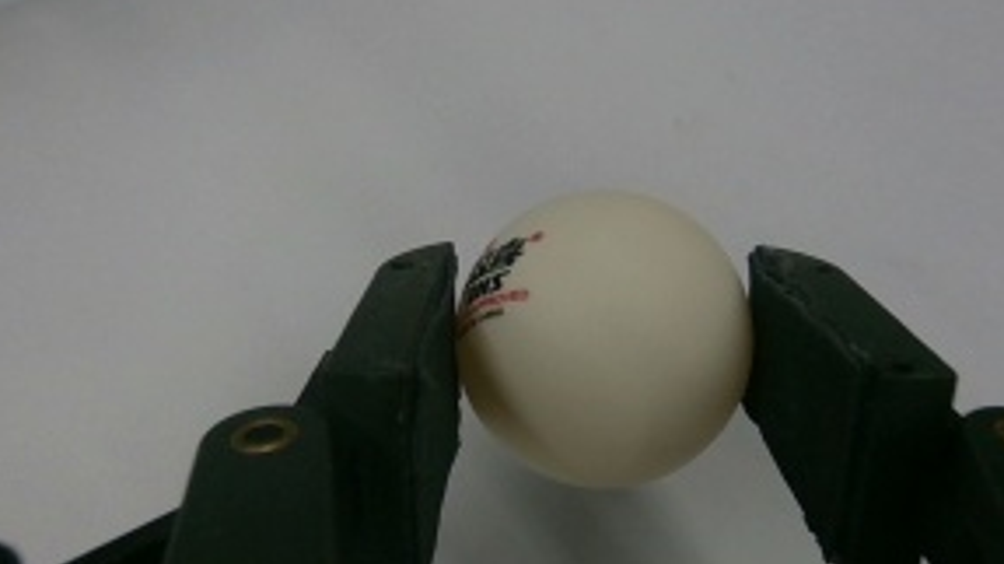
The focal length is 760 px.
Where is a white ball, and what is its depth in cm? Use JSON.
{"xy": [606, 327], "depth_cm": 7.4}
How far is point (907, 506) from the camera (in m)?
0.071
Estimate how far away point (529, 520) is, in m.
0.129
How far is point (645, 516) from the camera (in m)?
0.131
